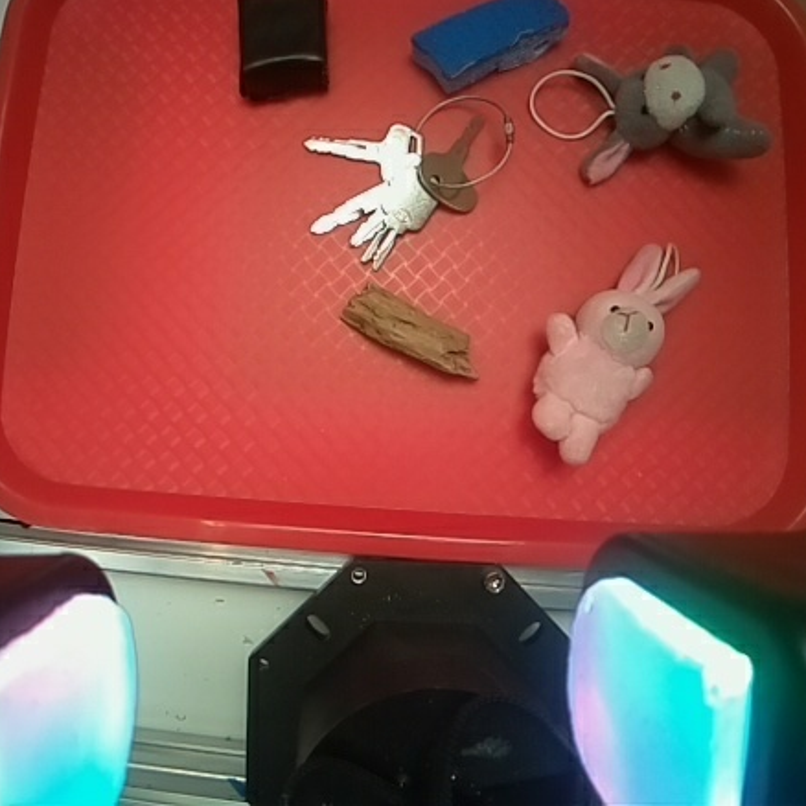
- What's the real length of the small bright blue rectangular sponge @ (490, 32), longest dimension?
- My estimate is 7.4 cm.
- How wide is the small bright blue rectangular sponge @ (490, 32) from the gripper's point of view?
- I'd estimate 3.4 cm.
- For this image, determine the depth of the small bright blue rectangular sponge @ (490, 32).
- 27.7 cm from the camera.
